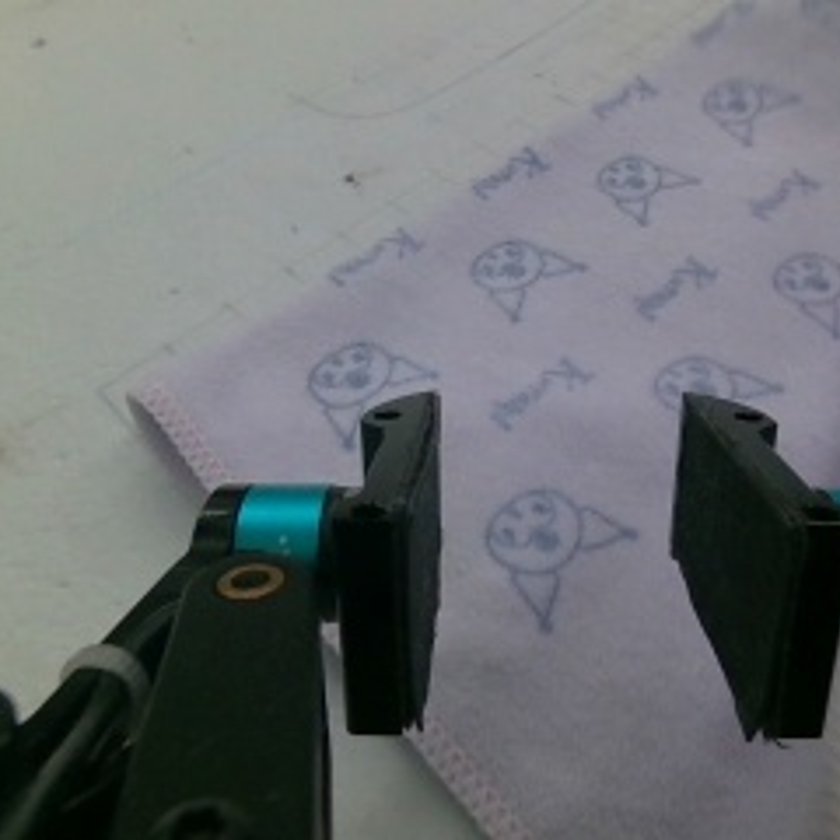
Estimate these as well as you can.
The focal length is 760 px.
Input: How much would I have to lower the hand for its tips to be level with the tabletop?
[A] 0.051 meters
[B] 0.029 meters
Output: [A] 0.051 meters
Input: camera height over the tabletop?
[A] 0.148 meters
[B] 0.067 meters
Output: [A] 0.148 meters
